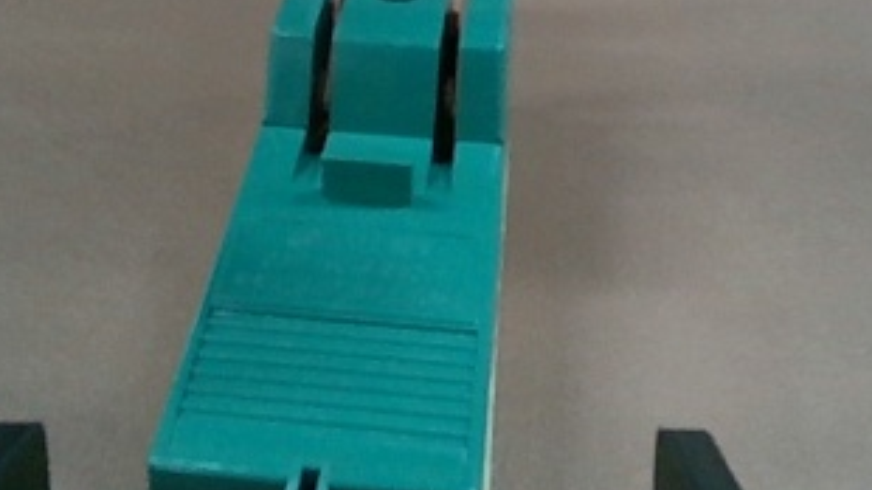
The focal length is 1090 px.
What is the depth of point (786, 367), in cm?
18.8
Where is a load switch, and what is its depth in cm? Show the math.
Location: (344, 350)
Edge pixels: (211, 272), (500, 292)
Size in pixels = √((500 - 211)² + (292 - 272)²) = 290 px
Physical size ≈ 4.3 cm
Distance = focal length · physical size / size in pixels = 1090 · 4.3 / 290 = 16.2 cm
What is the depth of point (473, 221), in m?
0.173
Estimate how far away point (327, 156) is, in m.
0.177
